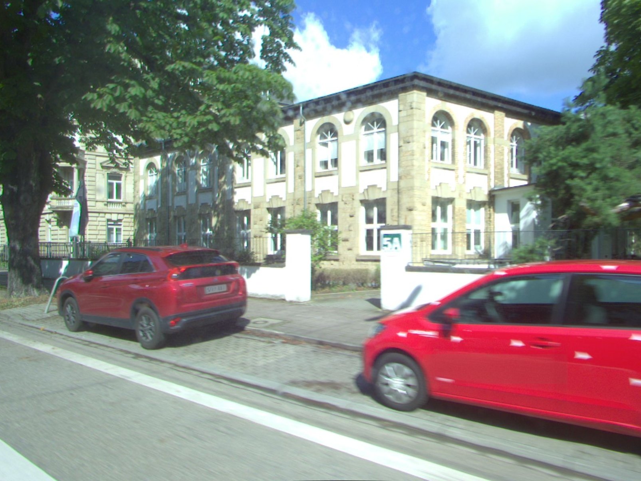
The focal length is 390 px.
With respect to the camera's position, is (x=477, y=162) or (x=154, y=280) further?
(x=477, y=162)

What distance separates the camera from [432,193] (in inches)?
621

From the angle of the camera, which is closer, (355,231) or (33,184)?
(33,184)

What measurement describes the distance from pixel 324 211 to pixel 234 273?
1177 cm

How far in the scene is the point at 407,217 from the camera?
15389 mm

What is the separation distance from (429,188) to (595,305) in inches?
513

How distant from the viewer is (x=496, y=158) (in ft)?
56.8

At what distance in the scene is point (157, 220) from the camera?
88.7 feet

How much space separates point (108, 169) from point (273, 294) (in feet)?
97.7

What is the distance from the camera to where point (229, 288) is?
23.5 feet

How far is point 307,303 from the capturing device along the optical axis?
10620 mm

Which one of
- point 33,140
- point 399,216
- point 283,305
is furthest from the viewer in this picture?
point 399,216

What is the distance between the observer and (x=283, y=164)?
21088 millimetres

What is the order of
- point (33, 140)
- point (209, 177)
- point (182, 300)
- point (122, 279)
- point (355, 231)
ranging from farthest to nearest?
point (209, 177) → point (355, 231) → point (33, 140) → point (122, 279) → point (182, 300)

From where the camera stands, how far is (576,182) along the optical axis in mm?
9612

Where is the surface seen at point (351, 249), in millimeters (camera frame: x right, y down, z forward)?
(1336, 396, 17042)

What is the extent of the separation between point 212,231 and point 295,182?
6887 millimetres

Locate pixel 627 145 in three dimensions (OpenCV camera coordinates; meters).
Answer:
(8.64, -2.57, 10.72)

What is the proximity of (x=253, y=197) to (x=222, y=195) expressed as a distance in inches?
92.5

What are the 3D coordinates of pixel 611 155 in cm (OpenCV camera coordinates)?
(758, -212, 993)

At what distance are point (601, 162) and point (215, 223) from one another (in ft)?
59.9

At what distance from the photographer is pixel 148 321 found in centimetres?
670
